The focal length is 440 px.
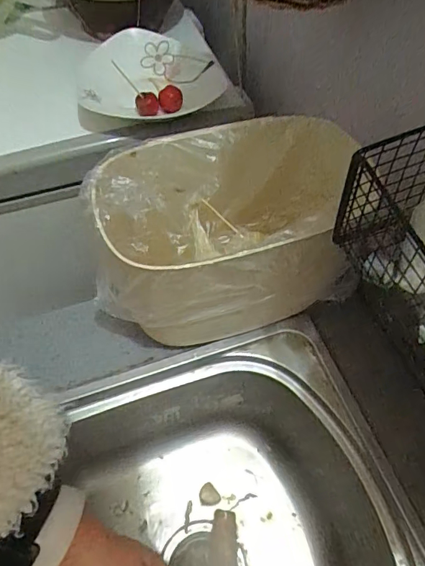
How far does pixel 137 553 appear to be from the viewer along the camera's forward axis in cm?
36.5

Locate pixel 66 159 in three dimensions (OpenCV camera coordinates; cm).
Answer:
(-20.2, -17.2, 60.9)

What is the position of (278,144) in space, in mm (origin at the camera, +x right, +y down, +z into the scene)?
(70, -145, 462)

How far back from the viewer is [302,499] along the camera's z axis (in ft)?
1.99

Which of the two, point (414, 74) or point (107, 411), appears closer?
point (107, 411)

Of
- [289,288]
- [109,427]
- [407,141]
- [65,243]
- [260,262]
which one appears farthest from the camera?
[65,243]

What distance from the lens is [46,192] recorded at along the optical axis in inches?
24.49

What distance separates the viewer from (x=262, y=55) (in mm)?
679

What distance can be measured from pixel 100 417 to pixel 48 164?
1.112ft

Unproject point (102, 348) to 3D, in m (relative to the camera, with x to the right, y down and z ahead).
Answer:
(-0.131, 0.078, 0.521)

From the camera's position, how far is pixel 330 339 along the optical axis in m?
0.51

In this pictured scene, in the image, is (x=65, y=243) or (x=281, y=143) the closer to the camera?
(x=281, y=143)

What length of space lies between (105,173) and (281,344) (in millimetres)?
282

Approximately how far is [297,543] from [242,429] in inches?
6.32

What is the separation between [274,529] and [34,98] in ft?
3.17

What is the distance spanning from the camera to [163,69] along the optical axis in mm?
672

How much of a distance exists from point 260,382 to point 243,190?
0.765ft

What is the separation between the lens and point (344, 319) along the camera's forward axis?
0.49 metres

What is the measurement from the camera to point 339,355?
506 mm

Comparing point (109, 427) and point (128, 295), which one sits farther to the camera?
point (109, 427)

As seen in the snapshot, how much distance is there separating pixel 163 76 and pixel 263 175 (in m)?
0.32

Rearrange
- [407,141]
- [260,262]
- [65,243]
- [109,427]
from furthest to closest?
[65,243]
[109,427]
[260,262]
[407,141]

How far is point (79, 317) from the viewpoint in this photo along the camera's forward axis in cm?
54.2
